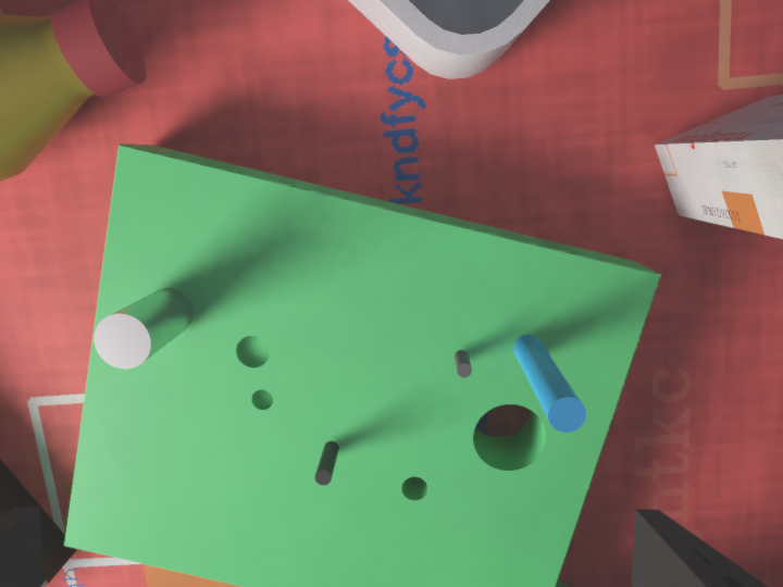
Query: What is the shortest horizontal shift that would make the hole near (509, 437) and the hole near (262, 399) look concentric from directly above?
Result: Approximately 9.1 centimeters
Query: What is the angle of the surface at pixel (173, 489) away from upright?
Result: Approximately 90 deg
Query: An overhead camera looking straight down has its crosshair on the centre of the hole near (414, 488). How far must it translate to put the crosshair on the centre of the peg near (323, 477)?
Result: Approximately 3.4 centimeters
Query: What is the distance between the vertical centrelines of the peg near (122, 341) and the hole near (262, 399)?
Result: Approximately 4.6 centimeters
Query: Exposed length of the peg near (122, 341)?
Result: Approximately 3.6 centimeters
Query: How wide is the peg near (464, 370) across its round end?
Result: Approximately 0.5 centimeters
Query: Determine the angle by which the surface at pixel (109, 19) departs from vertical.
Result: Approximately 0 deg
